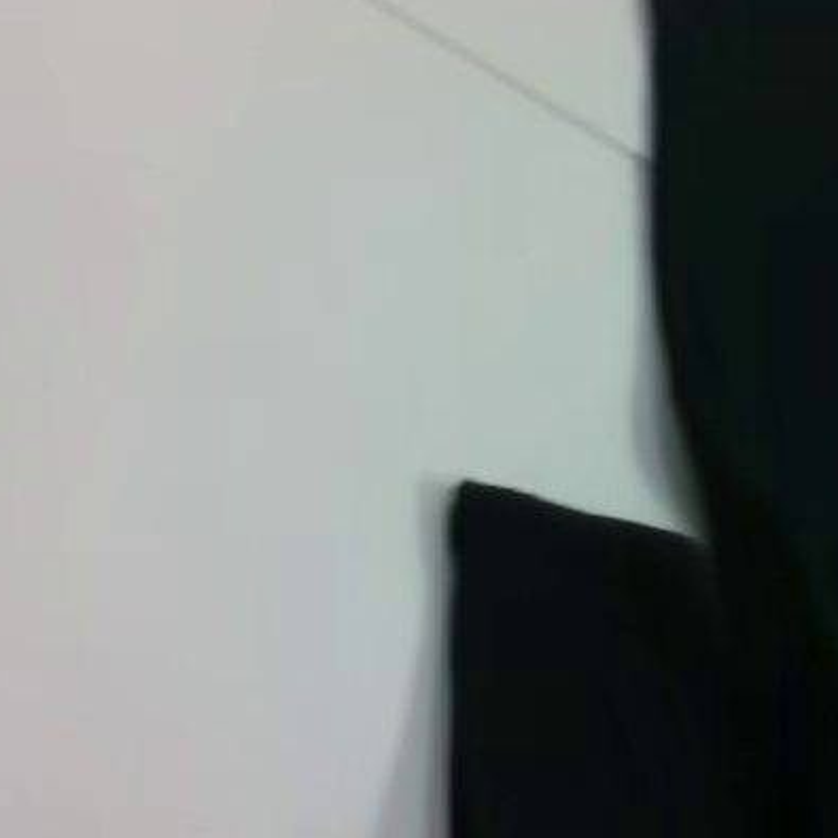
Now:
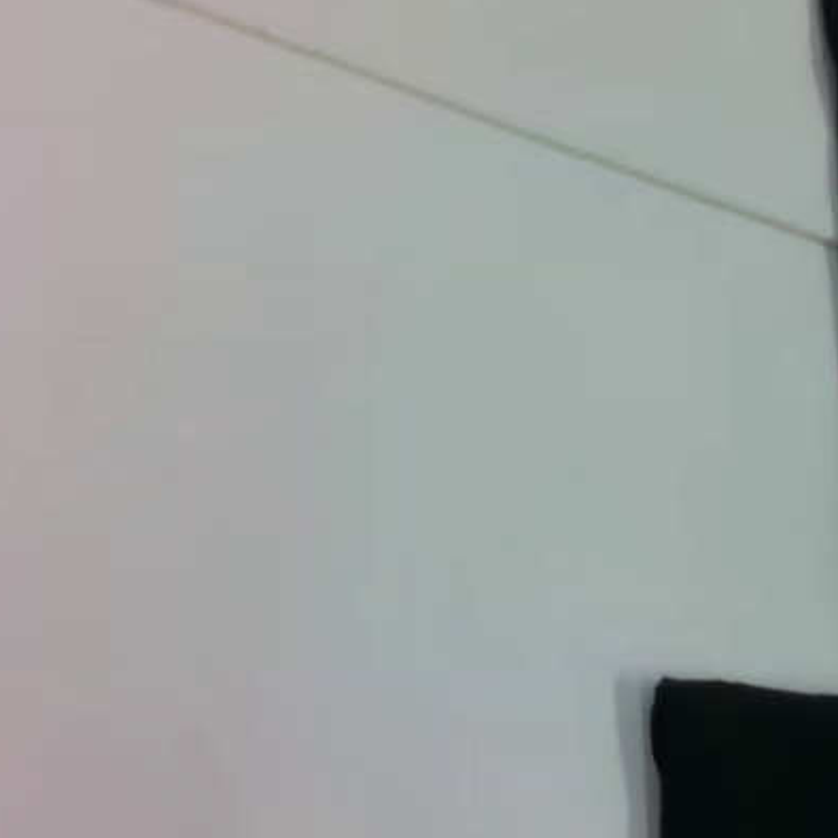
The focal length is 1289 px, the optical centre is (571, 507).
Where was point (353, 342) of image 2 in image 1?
[195, 141]
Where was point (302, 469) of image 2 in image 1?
[139, 242]
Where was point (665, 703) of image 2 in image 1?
[466, 501]
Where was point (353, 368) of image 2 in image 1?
[194, 164]
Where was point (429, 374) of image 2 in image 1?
[267, 186]
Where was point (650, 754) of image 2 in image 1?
[448, 546]
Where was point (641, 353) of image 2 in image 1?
[465, 212]
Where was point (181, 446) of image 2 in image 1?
[21, 196]
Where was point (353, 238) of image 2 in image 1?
[200, 51]
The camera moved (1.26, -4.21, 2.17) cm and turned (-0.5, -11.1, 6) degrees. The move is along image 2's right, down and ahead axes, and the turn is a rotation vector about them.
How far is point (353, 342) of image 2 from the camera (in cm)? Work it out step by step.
Match in image 1: (195, 141)
Lens distortion: small
With the camera's turn undone = (195, 141) rotated by (0.5, 11.1, -6) degrees = (419, 170)
Shift in y = 170 - 342 = -172 px
Pixels from centre = 170 - 507 = -337 px
Depth = (focal length * move down - pixels from centre * move ahead) / shift = (1289 * (-4.21) - (-337) * 2.17) / (-172) = (-5426.69 - (-731.29)) / (-172) = -4695.4 / (-172) = 27.3 cm
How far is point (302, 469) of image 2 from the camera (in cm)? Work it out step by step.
Match in image 1: (139, 242)
Lens distortion: small
With the camera's turn undone = (139, 242) rotated by (0.5, 11.1, -6) degrees = (378, 275)
Shift in y = 275 - 469 = -194 px
Pixels from centre = 275 - 507 = -232 px
Depth = (focal length * move down - pixels from centre * move ahead) / shift = (1289 * (-4.21) - (-232) * 2.17) / (-194) = (-5426.69 - (-503.44)) / (-194) = -4923.25 / (-194) = 25.4 cm
